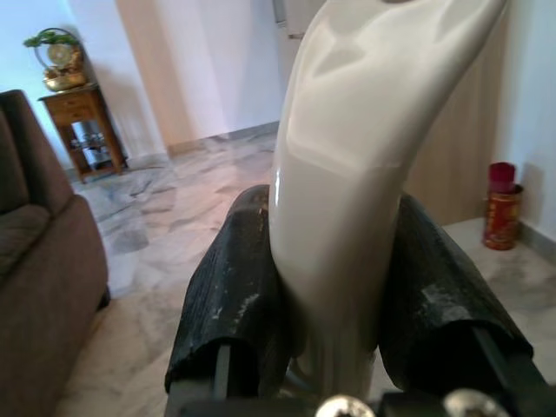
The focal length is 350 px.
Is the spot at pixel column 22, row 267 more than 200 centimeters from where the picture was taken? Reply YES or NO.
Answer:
NO
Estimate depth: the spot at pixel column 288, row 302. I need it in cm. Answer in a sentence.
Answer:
In camera coordinates, the spot at pixel column 288, row 302 has a depth of 6.6 centimeters.
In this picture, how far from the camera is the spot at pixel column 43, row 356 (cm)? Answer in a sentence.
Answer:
From where the picture was taken, the spot at pixel column 43, row 356 is about 88.0 centimeters away.
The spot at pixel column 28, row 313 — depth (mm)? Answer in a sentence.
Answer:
The camera sees the spot at pixel column 28, row 313 at a depth of 861 millimeters.
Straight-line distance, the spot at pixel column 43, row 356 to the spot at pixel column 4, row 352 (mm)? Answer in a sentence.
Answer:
The distance of the spot at pixel column 43, row 356 from the spot at pixel column 4, row 352 is about 97 millimeters.
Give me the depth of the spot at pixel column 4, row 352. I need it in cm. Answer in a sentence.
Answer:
Looking through the camera, the spot at pixel column 4, row 352 is about 80.1 centimeters away.
